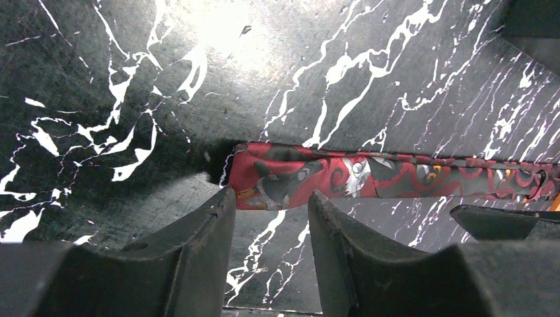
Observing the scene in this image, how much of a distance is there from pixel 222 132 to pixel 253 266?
0.110 m

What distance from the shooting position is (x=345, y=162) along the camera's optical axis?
0.636 ft

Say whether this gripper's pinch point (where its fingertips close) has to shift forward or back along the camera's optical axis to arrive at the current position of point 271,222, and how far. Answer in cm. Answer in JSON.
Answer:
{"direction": "forward", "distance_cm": 5.3}

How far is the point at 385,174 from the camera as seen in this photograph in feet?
0.727

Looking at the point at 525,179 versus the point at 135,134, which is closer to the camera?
the point at 135,134

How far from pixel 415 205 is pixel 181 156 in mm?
243

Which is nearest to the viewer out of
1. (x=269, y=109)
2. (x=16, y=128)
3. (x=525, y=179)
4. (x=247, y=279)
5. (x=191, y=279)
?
(x=191, y=279)

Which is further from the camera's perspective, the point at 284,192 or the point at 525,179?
the point at 525,179

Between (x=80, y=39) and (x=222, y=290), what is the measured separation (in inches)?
4.50

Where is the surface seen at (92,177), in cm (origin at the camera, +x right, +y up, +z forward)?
(-8.6, -0.8, 13.3)

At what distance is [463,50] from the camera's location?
22.7cm

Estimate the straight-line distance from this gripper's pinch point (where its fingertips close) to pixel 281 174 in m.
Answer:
0.018

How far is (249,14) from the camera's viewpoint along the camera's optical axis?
0.137 m

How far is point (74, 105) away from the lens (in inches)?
4.67

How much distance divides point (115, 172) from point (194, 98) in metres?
0.052

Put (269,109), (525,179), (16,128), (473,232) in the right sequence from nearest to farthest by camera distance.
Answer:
1. (16,128)
2. (269,109)
3. (473,232)
4. (525,179)

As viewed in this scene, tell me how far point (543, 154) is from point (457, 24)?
1.106 ft

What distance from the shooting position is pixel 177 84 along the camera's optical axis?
135mm

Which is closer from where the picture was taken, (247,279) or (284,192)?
(284,192)

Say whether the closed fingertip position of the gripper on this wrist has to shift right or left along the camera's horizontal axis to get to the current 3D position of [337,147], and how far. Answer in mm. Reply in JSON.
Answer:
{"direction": "right", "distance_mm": 46}

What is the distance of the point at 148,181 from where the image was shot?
0.147 meters

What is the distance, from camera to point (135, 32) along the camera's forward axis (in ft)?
0.388

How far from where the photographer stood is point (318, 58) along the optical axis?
166 mm

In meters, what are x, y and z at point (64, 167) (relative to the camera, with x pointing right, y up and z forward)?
(-0.094, -0.003, 0.126)

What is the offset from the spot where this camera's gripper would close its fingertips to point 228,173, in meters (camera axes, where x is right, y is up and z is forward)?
(-0.025, 0.011, 0.019)

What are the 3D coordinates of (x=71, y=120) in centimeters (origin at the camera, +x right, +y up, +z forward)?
(-8.7, 1.7, 12.0)

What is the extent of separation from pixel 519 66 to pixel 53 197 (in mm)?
390
